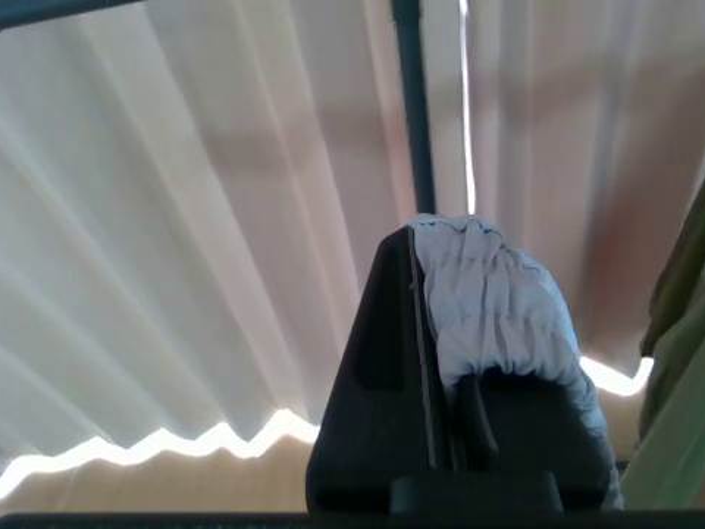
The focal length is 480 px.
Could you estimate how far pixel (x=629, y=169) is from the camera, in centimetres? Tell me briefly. The estimated depth of pixel (x=629, y=169) from the camera is 78.4 centimetres.
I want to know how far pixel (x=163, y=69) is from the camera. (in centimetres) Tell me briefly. From the lens, pixel (x=163, y=69) is about 64.0 centimetres away.
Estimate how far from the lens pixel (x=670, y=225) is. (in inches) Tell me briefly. Pixel (x=670, y=225) lies at roughly 34.2 inches from the camera.
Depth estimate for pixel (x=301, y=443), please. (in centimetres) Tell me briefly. The depth of pixel (x=301, y=443) is 124.9 centimetres.
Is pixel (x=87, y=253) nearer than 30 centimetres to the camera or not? no
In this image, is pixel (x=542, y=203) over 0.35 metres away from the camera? yes
